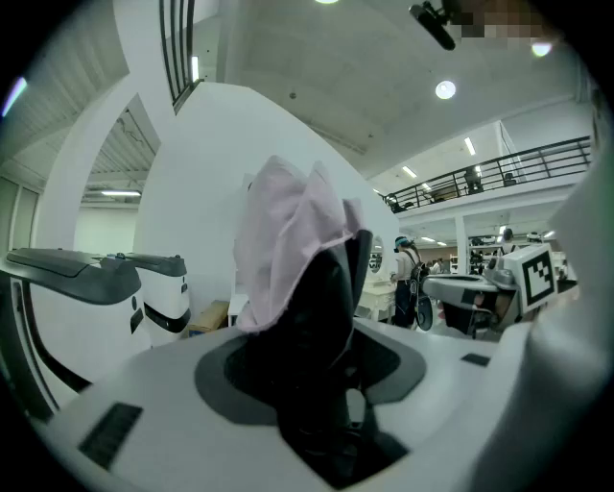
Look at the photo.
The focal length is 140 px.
Can you tell me whether the spot at pixel (418,188) or the spot at pixel (212,172) is closer to the camera?
The spot at pixel (212,172)

Camera-to-spot at pixel (202,149) range?
1.27 metres

How far away does the spot at pixel (226,183) sit from the point where this was shot?
1.38 metres

What's the camera's distance to the spot at pixel (287,125)?
1.74 metres

Can you tell how far the spot at pixel (214,239) is from the camera?
1.31 metres

What distance separates the spot at pixel (202,246) from the camera?
1.26 metres

